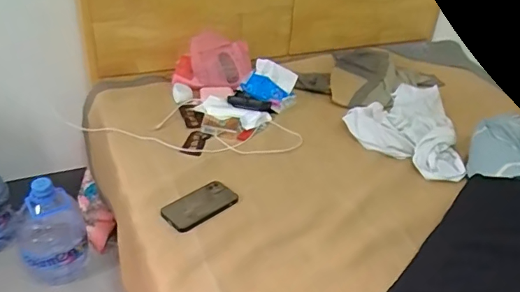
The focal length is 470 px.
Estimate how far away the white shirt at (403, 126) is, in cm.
115.2
